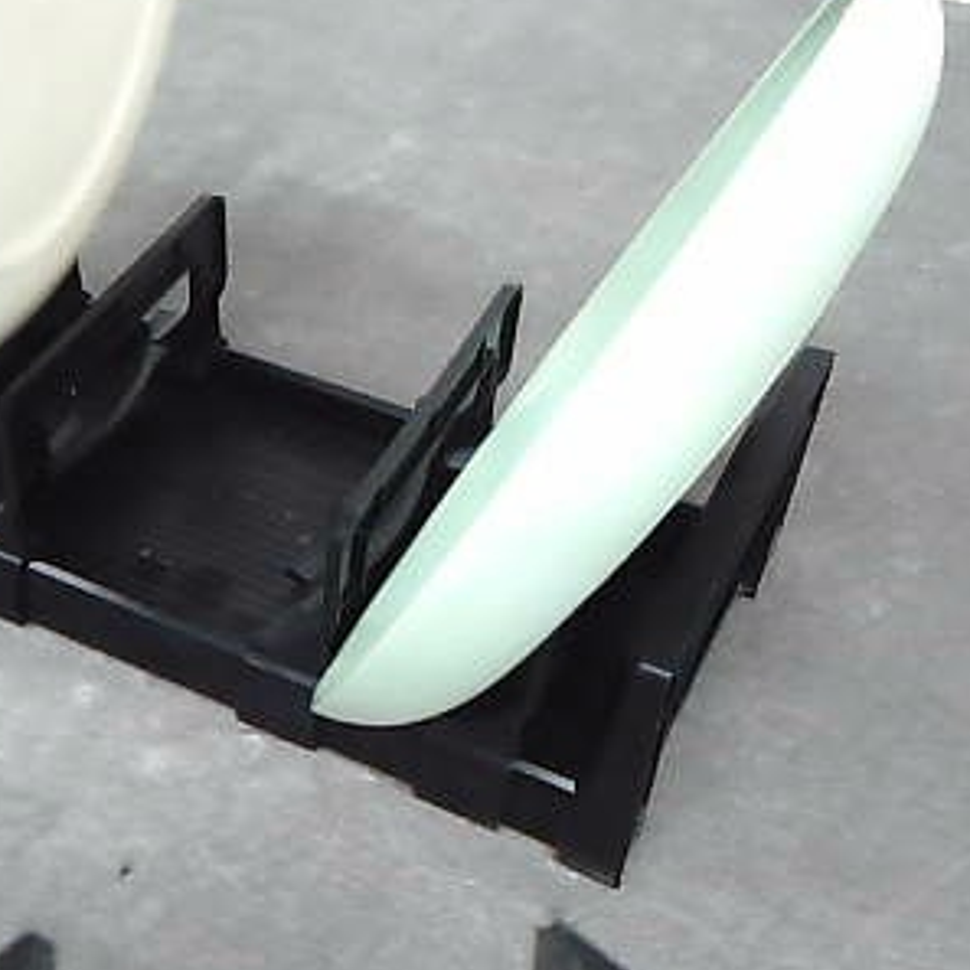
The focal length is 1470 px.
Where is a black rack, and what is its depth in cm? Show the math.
Pixel: (129, 485)
Edge pixels: (39, 622), (221, 199)
Size in the image = sqrt((221 - 39)^2 + (622 - 199)^2) = 460 px
Actual size ≈ 13.0 cm
Depth = focal length * actual size / size in the image = 1470 * 13.0 / 460 = 41.5 cm
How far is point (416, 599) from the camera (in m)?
0.269
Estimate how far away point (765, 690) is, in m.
0.393
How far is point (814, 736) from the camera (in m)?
0.383
